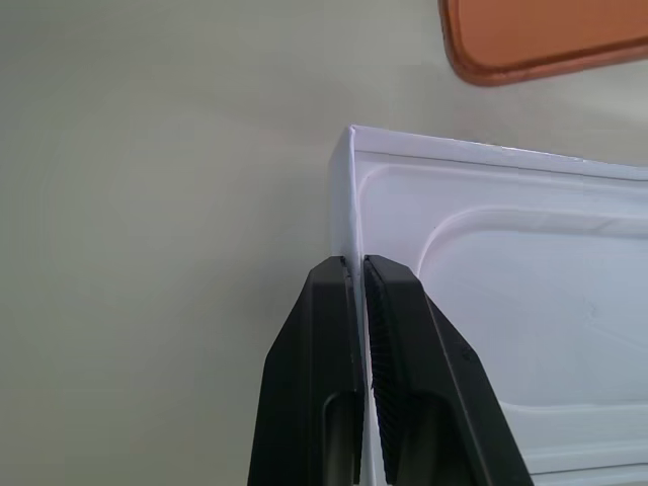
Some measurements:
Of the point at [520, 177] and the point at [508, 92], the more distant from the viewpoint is the point at [508, 92].
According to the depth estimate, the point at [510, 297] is 0.120 metres from the camera.
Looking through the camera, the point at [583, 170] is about 0.136 metres away.
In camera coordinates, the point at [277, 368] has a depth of 0.064 metres.
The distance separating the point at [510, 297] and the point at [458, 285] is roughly 0.017 metres.
